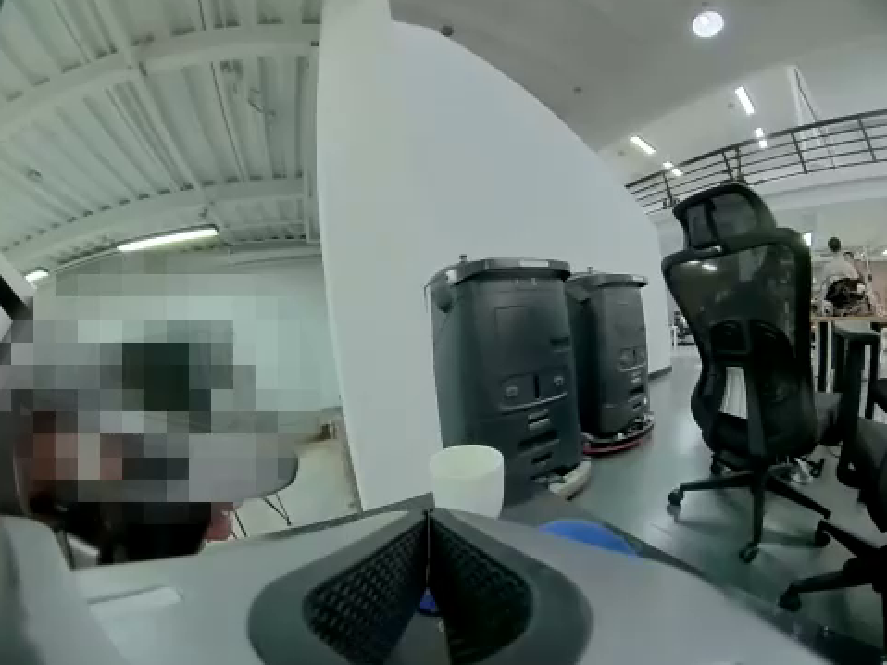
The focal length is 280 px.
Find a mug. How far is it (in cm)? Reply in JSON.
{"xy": [469, 480], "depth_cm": 25.8}
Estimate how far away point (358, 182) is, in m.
0.63
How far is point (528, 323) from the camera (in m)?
1.00
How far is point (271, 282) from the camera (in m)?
3.33
